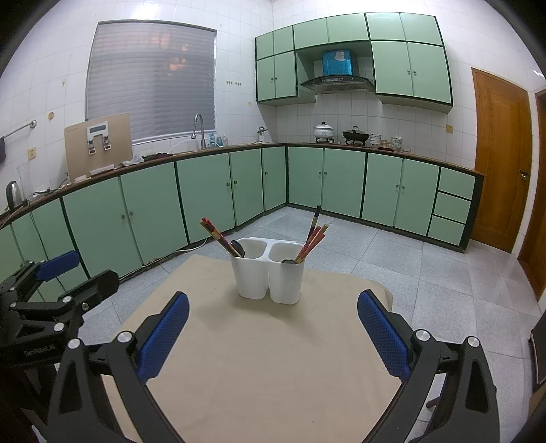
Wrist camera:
The actual distance between point column 240, row 96 and point column 261, row 272 is close to 2.6 meters.
Going straight from point column 346, row 208 to point column 286, row 288 covers 2.0 meters.
The distance from the camera to point column 271, row 189 comes out to 2.4 meters.
When point column 261, row 272 and point column 319, row 195 are compared by distance to the camera, the closer is point column 261, row 272.
The camera sees point column 240, row 96 at a depth of 2.3 meters.
Of point column 185, row 385 and point column 346, row 208, the more distant from the viewpoint is point column 346, row 208.
From where the picture was taken, point column 286, row 288 is about 0.4 meters away.
